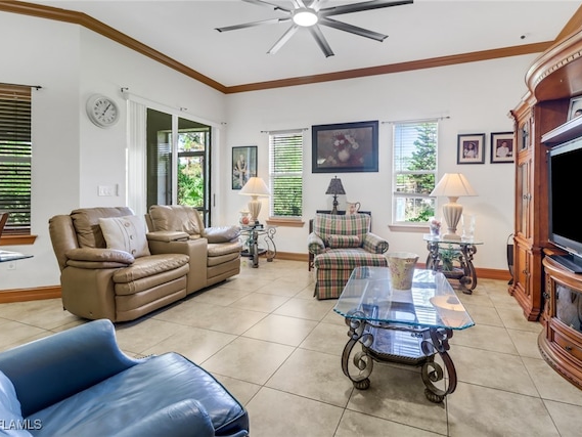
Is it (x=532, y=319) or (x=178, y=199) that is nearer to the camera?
(x=532, y=319)

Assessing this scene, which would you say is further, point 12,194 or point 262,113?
point 262,113

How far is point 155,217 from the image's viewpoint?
3817mm

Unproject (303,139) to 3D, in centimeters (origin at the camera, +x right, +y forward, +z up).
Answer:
(21, 526, 131)

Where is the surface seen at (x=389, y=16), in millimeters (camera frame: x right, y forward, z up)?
(1051, 3342, 2152)

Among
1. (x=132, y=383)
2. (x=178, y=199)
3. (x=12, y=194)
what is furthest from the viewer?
(x=178, y=199)

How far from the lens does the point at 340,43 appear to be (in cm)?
401

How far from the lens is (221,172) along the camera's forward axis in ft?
19.0

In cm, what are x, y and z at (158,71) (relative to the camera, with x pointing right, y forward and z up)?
(-186, 447, 206)

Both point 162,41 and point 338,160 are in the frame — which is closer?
point 162,41

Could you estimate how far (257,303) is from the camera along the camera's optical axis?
10.7 ft

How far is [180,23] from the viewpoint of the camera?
11.8 ft

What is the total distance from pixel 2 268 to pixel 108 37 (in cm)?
283

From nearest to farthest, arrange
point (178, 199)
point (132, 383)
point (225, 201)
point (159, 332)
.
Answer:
point (132, 383), point (159, 332), point (178, 199), point (225, 201)

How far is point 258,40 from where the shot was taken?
12.9 ft

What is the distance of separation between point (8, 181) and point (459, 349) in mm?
4572

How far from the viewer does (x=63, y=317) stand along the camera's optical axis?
9.63 feet

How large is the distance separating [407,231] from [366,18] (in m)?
2.81

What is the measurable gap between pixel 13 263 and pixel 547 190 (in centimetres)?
527

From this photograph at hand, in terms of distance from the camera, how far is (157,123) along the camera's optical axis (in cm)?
455

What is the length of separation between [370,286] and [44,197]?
3543 millimetres

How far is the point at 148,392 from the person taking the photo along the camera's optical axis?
3.60 feet

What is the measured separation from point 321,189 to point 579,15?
3.56 metres
